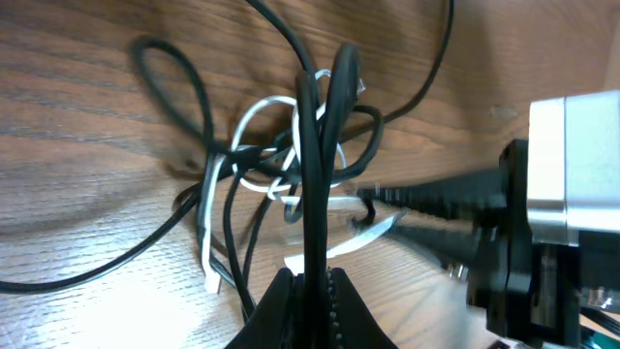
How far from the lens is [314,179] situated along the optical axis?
0.283 feet

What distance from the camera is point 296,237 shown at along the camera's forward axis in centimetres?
25.0

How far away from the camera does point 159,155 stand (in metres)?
0.178

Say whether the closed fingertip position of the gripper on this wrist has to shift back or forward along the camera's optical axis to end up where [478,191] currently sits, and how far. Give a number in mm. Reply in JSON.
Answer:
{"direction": "forward", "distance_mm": 59}

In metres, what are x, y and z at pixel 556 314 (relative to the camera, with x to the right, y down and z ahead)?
(0.110, 0.063, 0.141)

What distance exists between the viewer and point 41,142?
0.477 ft

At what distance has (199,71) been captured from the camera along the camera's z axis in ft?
0.598

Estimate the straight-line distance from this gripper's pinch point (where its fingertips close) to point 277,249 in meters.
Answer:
0.149

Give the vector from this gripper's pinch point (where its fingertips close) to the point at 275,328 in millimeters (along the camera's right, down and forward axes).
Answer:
(-6, -4, -34)

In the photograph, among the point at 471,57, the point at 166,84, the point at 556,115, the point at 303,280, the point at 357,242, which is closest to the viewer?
the point at 303,280

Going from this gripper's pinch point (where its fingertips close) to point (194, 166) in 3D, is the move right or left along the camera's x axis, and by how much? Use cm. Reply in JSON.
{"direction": "left", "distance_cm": 7.1}

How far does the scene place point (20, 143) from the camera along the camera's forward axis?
141 millimetres

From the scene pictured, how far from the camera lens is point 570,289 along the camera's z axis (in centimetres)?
14.0

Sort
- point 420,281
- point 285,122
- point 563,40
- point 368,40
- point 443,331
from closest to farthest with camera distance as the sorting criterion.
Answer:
point 285,122
point 368,40
point 420,281
point 443,331
point 563,40

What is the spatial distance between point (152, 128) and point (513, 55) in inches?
18.07

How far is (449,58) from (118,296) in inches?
14.04

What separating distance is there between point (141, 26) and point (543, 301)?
23.8 cm

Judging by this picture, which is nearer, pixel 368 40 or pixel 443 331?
pixel 368 40

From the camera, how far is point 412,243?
173mm

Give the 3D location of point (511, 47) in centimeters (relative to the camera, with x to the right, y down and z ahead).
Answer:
(26.2, -16.9, 41.1)

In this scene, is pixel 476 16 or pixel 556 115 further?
pixel 476 16

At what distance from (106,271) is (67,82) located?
100 millimetres

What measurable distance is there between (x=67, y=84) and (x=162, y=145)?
0.051 meters

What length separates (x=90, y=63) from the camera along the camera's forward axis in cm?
15.1

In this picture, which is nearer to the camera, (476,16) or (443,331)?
(476,16)

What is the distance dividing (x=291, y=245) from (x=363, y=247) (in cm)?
8.8

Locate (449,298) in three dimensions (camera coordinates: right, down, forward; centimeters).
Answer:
(19.2, 17.3, 44.0)
